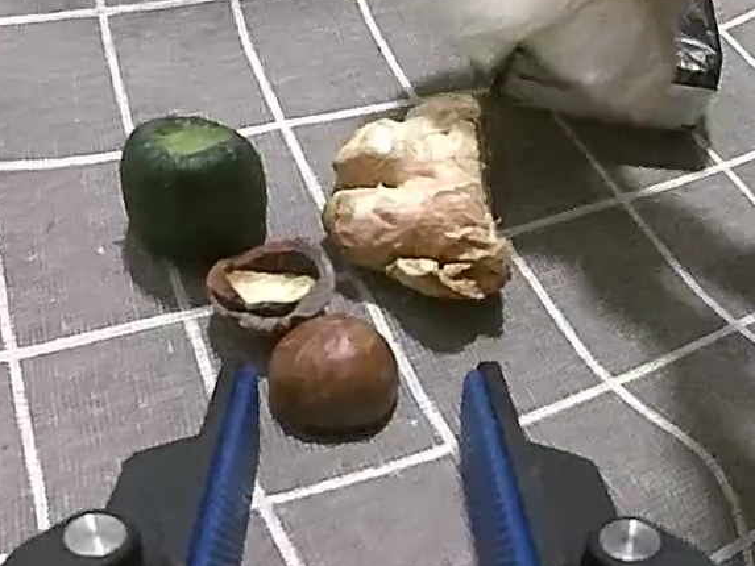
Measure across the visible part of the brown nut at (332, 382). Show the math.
Physical size ≈ 2.1 cm
Edge pixels: (325, 312), (339, 441)
Apparent size = √((339 - 325)² + (441 - 312)²) = 130 px
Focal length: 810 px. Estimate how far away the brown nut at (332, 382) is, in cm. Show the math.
Distance from the camera = focal length × physical size / apparent size = 810 × 2.1 / 130 = 13.1 cm
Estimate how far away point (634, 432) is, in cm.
12.2
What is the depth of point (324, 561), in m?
0.10
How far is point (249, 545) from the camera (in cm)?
10.3
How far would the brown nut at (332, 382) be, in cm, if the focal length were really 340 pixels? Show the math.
Distance from the camera = focal length × physical size / apparent size = 340 × 2.1 / 130 = 5.5 cm
